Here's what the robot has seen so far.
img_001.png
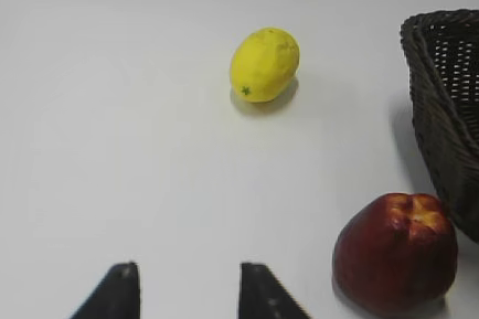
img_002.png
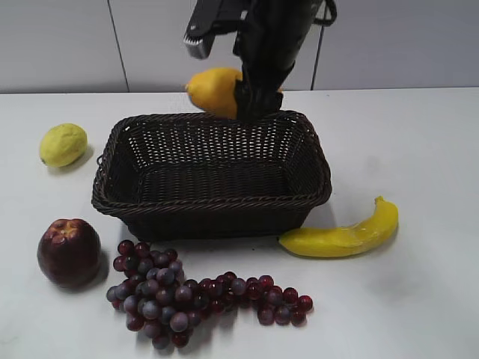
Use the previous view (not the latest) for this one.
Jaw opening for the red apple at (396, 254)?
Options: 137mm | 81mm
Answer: 81mm
